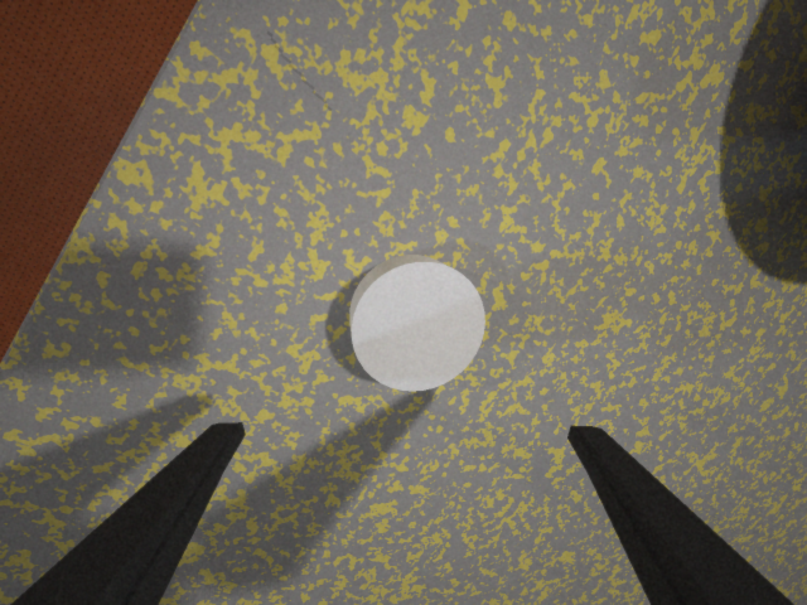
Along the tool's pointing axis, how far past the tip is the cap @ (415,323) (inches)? 1.2 in
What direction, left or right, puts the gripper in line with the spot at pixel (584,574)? right
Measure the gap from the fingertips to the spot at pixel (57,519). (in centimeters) 13.8 cm
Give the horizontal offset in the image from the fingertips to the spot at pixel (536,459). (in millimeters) right 63 mm
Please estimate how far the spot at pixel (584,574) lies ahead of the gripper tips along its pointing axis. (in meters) 0.046 m
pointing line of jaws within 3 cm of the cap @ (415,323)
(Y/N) Y
